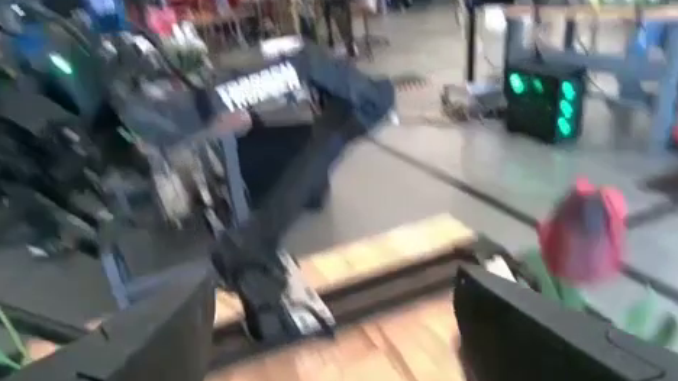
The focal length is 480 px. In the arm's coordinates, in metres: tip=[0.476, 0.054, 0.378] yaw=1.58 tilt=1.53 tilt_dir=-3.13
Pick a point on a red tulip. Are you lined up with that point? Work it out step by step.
Red tulip: at (584, 228)
Spot straight below the gripper: below the picture
Error right in the picture ≈ 0.119 m
Error up in the picture ≈ 0.103 m
Picture right, in the arm's axes = (cos(yaw), sin(yaw)) = (cos(1.58), sin(1.58)) = (-0.009, 1.000)
Picture up, in the arm's axes = (-sin(yaw), cos(yaw)) = (-1.000, -0.009)
Move = error right × picture right + error up × picture up = 0.119 × (-0.009, 1.000) + 0.103 × (-1.000, -0.009) = (-0.104, 0.118) m
Target = tip + move = (0.476, 0.054) + (-0.104, 0.118) = (0.372, 0.172) m
Distance to move = √((-0.104)² + 0.118²) = 0.157 m
Lined up (within 0.02 m)? 0.157 ≥ 0.02, so no
